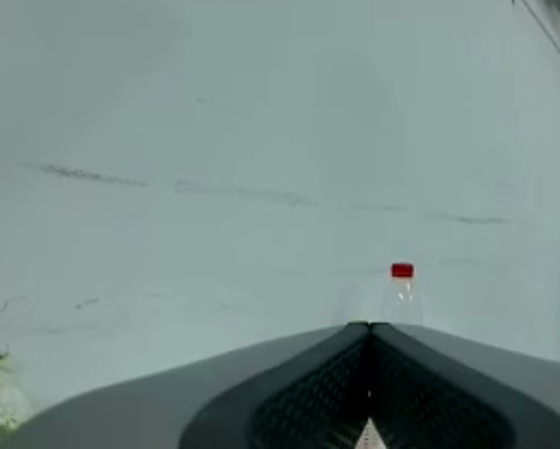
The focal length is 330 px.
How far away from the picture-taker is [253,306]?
43.2 centimetres

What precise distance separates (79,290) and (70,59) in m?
0.24

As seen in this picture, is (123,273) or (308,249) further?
(308,249)

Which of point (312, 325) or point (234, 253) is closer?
point (234, 253)

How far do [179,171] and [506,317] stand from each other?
91.0cm

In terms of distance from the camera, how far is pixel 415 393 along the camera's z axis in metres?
0.09

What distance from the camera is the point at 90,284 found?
34.4cm

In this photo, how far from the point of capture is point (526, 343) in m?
0.87

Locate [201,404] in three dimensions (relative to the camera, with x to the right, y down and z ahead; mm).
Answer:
(-19, 42, 76)

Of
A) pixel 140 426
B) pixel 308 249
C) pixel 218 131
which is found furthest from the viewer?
pixel 308 249

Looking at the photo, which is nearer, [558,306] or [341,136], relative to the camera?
[341,136]

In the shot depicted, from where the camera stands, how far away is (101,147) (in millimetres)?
345

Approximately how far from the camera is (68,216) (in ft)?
1.09

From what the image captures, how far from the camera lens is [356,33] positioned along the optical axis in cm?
51.1

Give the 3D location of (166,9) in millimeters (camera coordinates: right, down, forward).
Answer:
(-154, -260, 364)

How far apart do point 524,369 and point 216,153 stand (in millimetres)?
387

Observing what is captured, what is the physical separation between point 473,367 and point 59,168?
387 millimetres

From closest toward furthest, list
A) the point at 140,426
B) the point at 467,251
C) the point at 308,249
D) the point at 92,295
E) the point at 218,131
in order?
the point at 140,426
the point at 92,295
the point at 218,131
the point at 308,249
the point at 467,251

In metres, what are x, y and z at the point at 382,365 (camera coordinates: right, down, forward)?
(0.031, 0.047, 0.101)

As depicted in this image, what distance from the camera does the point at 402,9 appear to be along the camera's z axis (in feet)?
1.87

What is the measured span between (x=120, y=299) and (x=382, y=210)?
40.6 centimetres

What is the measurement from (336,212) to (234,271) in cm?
17.7

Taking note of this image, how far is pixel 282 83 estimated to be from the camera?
0.45 metres
